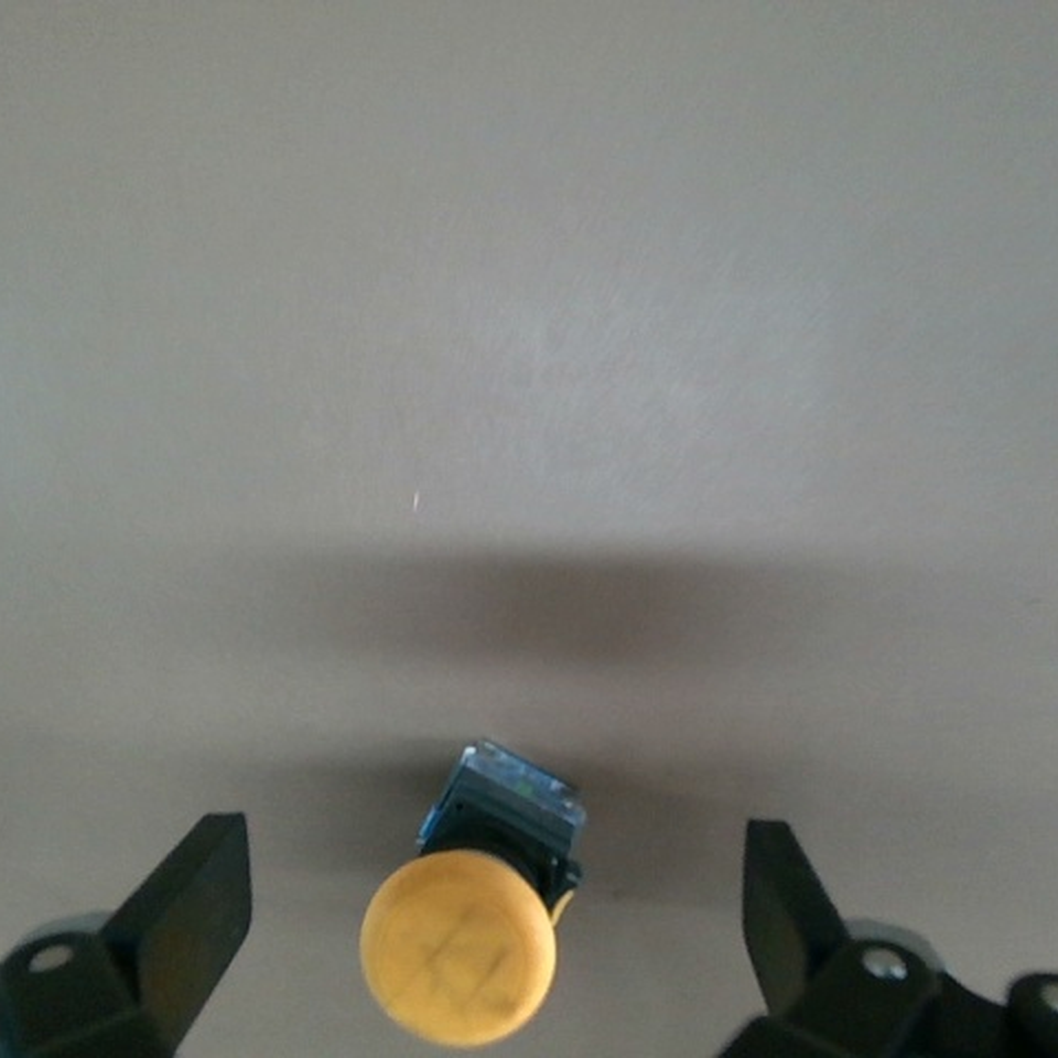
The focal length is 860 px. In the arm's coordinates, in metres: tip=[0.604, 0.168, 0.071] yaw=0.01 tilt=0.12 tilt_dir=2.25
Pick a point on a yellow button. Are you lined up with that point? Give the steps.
Yellow button: pixel (463, 951)
Where the gripper would land: (539, 739)
Gap right in the image: about -0.007 m
Gap up in the image: about -0.019 m
Image right, in the arm's axes = (cos(yaw), sin(yaw)) = (cos(0.01), sin(0.01)) = (1.000, 0.010)
Image up, in the arm's axes = (-sin(yaw), cos(yaw)) = (-0.010, 1.000)
Move = gap right * image right + gap up * image up = -0.007 * (1.000, 0.010) + (-0.019) * (-0.010, 1.000) = (-0.007, -0.019) m
Target = tip + move = (0.604, 0.168) + (-0.007, -0.019) = (0.597, 0.149) m
Length of the move = sqrt((-0.007)^2 + (-0.019)^2) = 0.02025 m
Lined up (within 0.02 m)? 0.02025 >= 0.02, so no
